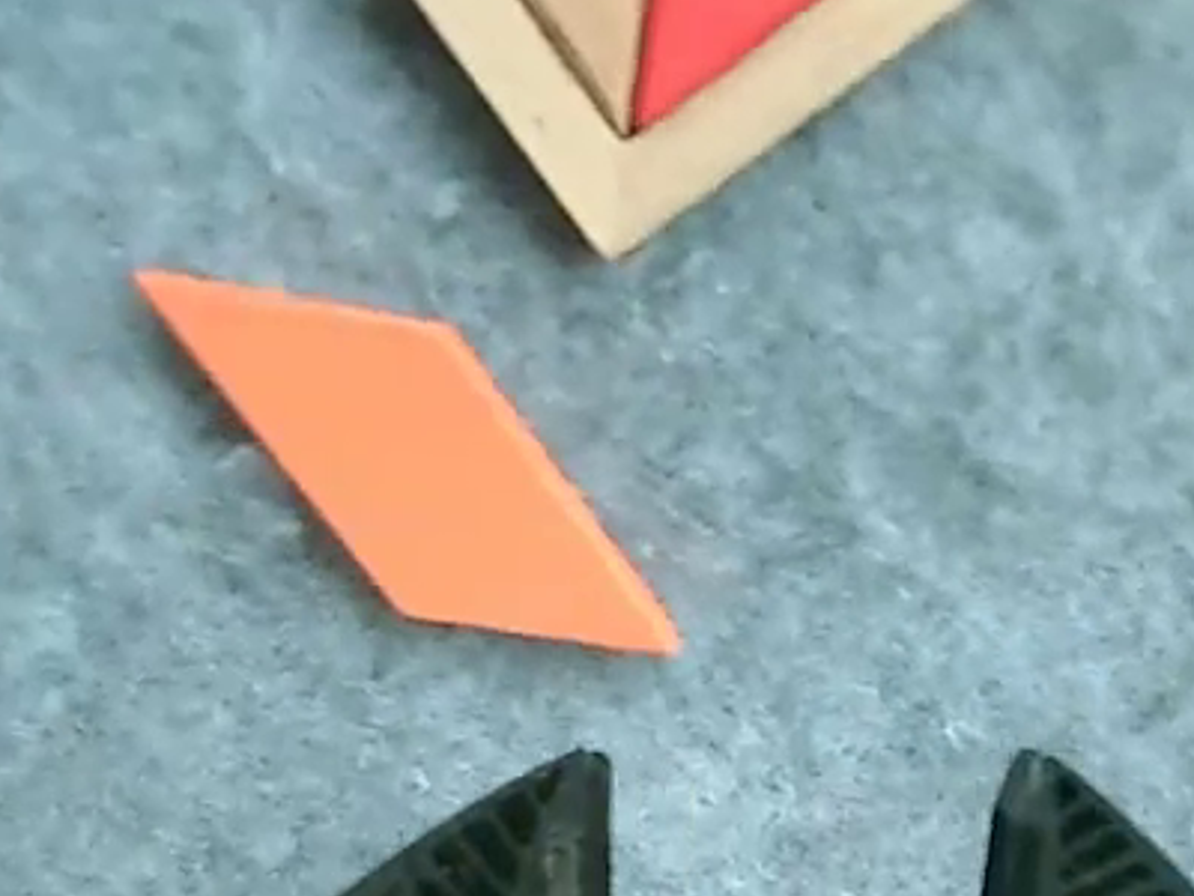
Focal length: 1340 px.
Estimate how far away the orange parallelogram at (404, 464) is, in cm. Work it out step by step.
Real size ≈ 2.6 cm
Edge pixels: (325, 528), (500, 388)
Apparent size = sqrt((500 - 325)^2 + (528 - 388)^2) = 224 px
Depth = focal length * real size / apparent size = 1340 * 2.6 / 224 = 15.6 cm
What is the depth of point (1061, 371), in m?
0.167
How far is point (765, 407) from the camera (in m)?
0.166
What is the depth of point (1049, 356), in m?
0.167
